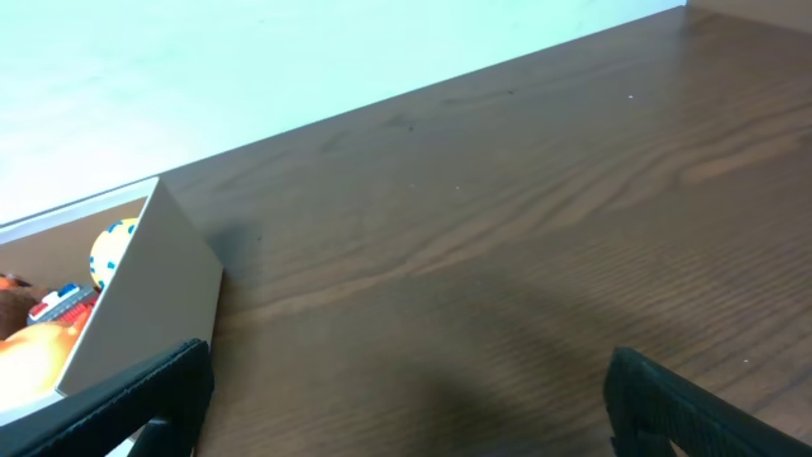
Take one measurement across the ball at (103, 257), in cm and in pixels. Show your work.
Real span: about 4.5 cm
Opposite edges: (93, 279), (122, 220)
Apparent span = sqrt((122 - 93)^2 + (279 - 220)^2) = 66 px
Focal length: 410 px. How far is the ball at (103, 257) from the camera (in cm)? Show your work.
Depth = focal length * real span / apparent span = 410 * 4.5 / 66 = 28.0 cm
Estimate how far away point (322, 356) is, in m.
0.278
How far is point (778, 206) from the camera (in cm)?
28.1
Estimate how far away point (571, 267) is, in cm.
28.4
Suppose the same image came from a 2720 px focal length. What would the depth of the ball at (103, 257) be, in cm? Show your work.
Depth = focal length * real span / apparent span = 2720 * 4.5 / 66 = 185.5 cm
